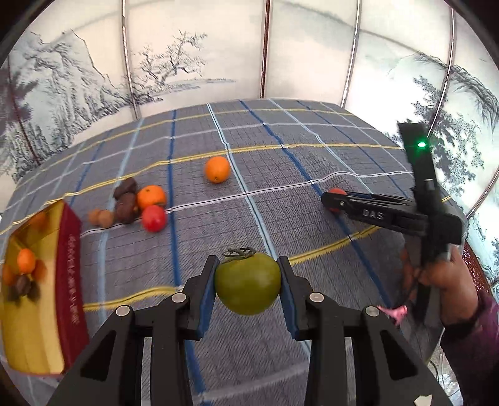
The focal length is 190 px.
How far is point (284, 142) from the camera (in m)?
0.36
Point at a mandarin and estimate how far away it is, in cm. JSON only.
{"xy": [151, 197], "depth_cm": 21.8}
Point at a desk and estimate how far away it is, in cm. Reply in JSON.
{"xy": [281, 162], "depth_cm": 31.3}
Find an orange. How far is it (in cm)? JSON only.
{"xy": [217, 169], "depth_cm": 25.3}
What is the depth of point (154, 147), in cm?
34.3
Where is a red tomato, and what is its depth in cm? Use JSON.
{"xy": [153, 219], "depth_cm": 19.9}
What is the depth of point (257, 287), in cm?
9.2
